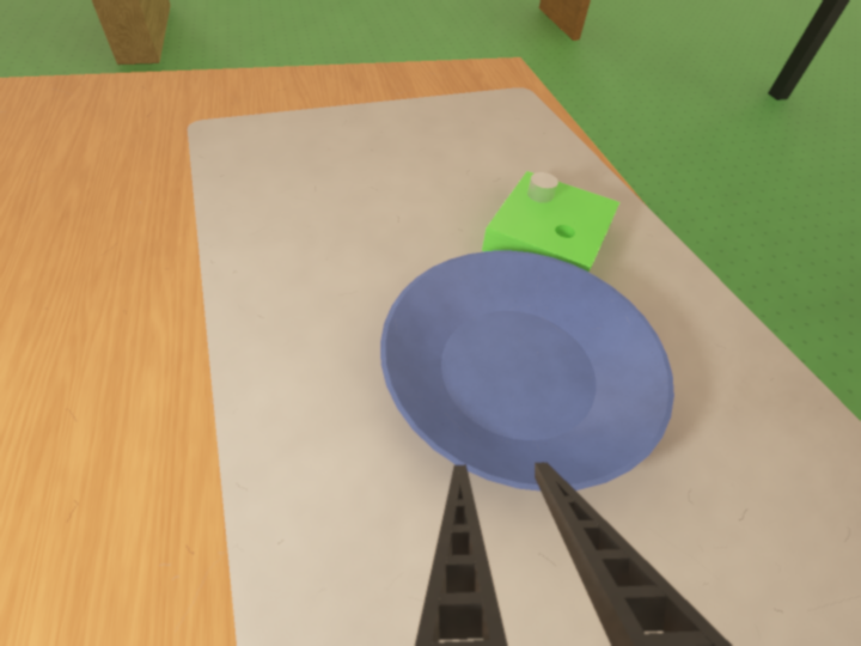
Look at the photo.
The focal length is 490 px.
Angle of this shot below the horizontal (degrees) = 50 degrees
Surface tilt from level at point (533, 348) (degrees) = 0 degrees
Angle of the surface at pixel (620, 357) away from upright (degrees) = 56 degrees
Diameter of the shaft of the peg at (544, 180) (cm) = 2.0 centimetres
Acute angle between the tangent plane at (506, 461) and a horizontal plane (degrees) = 35 degrees
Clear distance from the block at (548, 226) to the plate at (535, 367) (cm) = 0.8 centimetres
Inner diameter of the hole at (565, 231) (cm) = 1.5 centimetres
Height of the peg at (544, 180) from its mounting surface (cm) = 1.3 centimetres
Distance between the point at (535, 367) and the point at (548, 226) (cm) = 11.6 centimetres
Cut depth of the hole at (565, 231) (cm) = 0.7 centimetres
